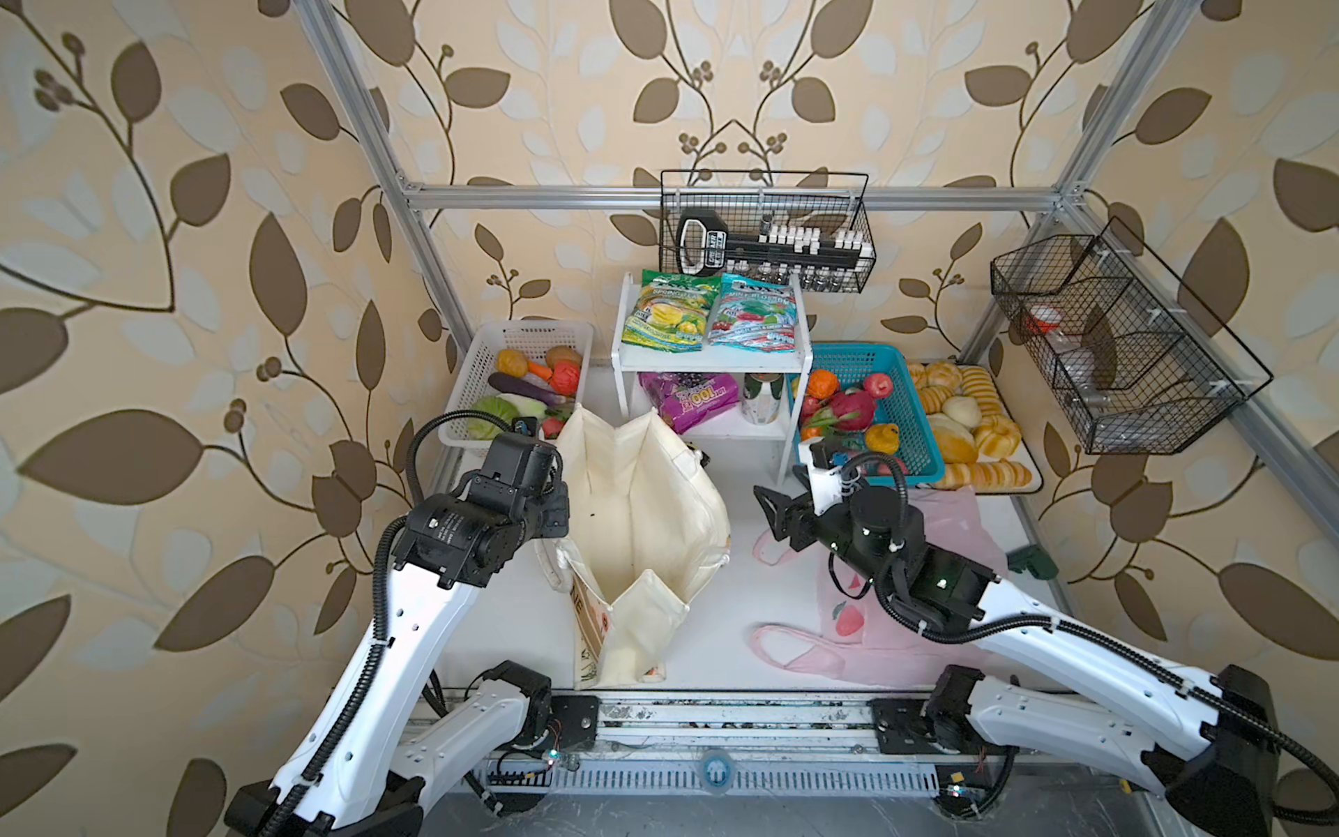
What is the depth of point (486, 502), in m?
0.50
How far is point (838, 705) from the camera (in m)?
0.78
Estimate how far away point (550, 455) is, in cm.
53.4
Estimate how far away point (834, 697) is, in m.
0.78
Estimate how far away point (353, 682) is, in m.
0.39
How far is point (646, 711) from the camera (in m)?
0.77
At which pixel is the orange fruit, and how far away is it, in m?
(823, 383), 1.048 m
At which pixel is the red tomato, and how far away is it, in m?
(565, 378), 1.091 m
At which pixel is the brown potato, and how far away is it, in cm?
(510, 362), 114.0 cm
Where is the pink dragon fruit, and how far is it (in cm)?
(854, 411), 102.8 cm
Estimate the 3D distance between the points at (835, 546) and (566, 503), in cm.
32.8
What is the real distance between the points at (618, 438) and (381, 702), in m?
0.44
